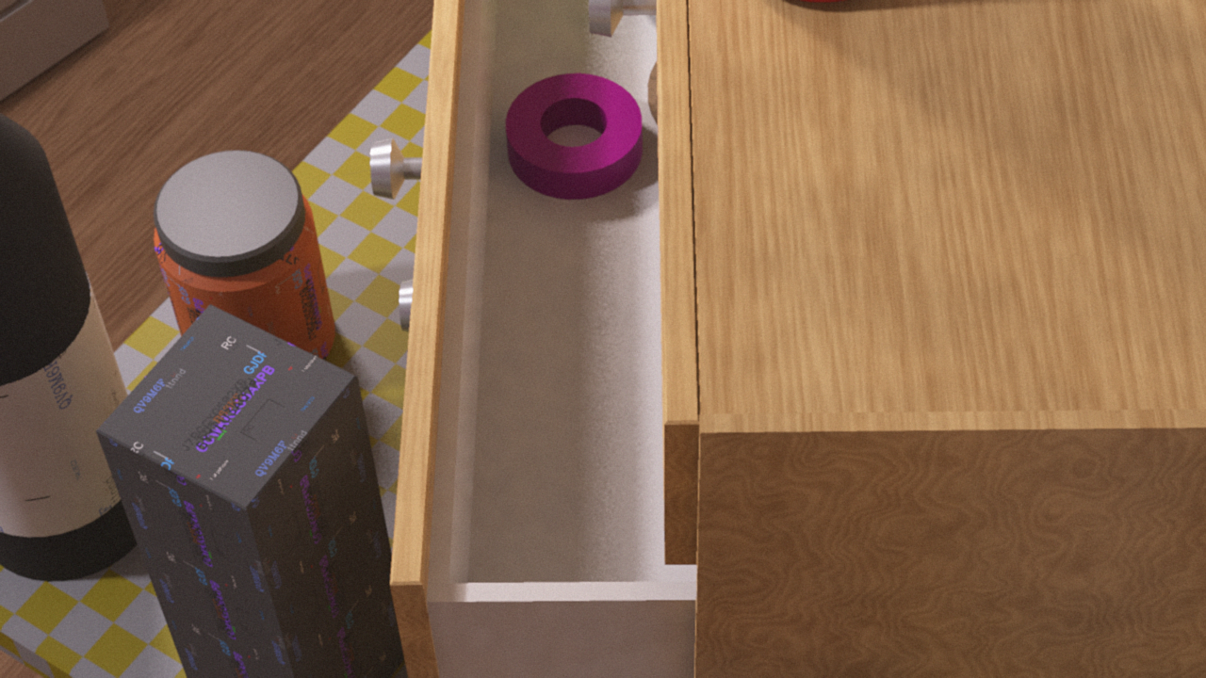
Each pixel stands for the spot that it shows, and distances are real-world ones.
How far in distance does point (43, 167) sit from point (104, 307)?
1183 millimetres

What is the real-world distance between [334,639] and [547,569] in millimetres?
98

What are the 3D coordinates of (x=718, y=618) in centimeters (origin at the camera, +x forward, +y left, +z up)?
(77.9, -4.2, -10.2)

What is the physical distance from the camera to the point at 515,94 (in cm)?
105.5

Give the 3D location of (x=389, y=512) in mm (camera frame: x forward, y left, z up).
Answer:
(1038, 104, -85)

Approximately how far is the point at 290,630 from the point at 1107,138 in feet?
1.229

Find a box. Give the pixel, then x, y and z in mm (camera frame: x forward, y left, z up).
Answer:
[257,508], at (791, 128, -63)

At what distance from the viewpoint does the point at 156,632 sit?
1000 millimetres

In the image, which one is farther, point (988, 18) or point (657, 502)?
point (657, 502)

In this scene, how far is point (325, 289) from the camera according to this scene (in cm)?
106.9

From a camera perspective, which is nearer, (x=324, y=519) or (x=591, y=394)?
(x=324, y=519)

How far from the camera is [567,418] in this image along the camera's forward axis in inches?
36.77

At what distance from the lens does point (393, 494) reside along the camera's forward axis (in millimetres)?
1044

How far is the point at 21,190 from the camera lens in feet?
2.776

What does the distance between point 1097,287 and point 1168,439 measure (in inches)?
2.40

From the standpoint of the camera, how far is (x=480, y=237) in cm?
97.2

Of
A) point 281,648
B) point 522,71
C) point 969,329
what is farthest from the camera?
point 522,71

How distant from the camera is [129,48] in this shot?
2.232m
